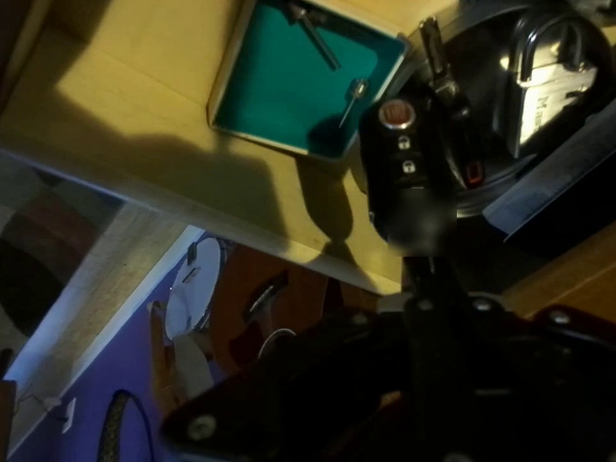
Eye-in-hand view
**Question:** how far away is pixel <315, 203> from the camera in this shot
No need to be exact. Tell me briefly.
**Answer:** Pixel <315, 203> is at a depth of 24 cm.

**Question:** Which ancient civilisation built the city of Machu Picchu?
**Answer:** The Inca built Machu Picchu in the 15th century.

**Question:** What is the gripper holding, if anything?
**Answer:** A black key fob

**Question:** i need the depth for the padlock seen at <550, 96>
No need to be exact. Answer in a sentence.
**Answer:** By my estimate, the padlock seen at <550, 96> is 24 cm from the camera.

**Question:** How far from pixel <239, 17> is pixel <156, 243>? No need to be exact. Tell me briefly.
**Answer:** The Euclidean distance from pixel <156, 243> to pixel <239, 17> measures 164 cm.

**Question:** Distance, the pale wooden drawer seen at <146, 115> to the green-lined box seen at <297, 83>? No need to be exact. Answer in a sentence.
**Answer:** The estimated distance from the green-lined box seen at <297, 83> to the pale wooden drawer seen at <146, 115> is 7 cm.

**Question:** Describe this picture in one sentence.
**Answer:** A dark gripper holds a black key fob above an open wooden drawer containing a green-lined box and a padlock, with guitars and a purple wall in the background.

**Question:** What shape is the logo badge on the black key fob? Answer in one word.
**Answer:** Round

